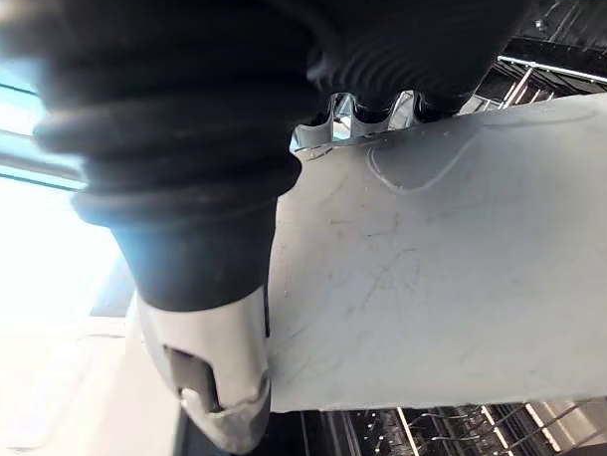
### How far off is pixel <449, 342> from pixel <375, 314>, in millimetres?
20 mm.

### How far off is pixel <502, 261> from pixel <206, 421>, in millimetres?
85 mm.

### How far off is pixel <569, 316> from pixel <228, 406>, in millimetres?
87 mm.

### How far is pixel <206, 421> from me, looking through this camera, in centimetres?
6.8 cm.

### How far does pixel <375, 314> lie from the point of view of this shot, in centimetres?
8.3 cm.

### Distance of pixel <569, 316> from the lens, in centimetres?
7.7 cm.

